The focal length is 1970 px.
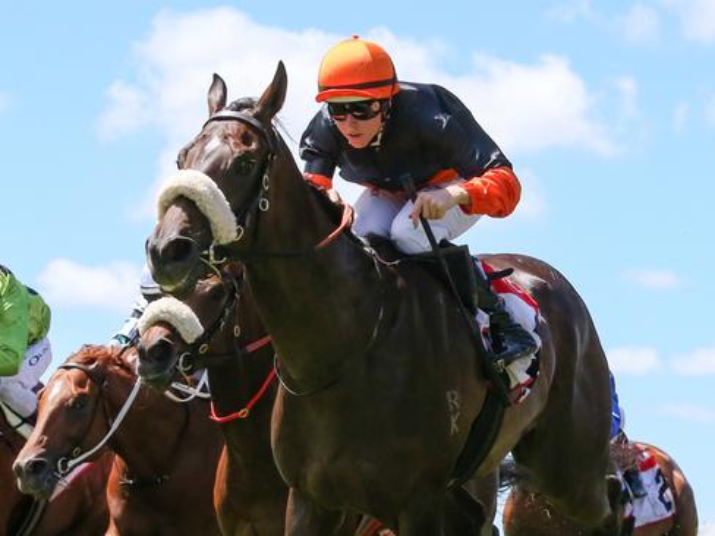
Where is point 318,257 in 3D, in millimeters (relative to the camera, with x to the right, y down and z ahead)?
(-164, -46, 8354)

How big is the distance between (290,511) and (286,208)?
1341mm

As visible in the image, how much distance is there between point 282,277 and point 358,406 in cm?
64

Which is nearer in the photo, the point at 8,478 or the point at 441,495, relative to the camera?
the point at 441,495

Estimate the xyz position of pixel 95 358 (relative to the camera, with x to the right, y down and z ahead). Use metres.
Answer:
(-1.53, 0.53, 11.58)

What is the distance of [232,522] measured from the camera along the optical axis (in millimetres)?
10455

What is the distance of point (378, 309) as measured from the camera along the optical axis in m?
8.55

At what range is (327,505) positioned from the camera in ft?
27.6

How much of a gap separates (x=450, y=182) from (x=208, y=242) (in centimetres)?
202

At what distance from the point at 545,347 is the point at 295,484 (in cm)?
188

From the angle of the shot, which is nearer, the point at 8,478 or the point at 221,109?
the point at 221,109

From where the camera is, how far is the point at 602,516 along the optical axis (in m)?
10.6

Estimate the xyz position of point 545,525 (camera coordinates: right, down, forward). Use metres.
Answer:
(1.49, 2.03, 15.56)

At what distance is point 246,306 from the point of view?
10.8m

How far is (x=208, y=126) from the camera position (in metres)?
8.06

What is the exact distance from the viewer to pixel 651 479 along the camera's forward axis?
1667 cm

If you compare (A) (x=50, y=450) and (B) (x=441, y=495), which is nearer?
(B) (x=441, y=495)

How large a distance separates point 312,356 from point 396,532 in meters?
0.84

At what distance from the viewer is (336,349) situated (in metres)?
8.38

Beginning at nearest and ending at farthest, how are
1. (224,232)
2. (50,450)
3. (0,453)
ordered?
(224,232), (50,450), (0,453)

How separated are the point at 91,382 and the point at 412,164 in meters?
2.98

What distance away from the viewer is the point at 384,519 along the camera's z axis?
8390mm

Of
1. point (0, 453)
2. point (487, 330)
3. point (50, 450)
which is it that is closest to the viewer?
point (487, 330)
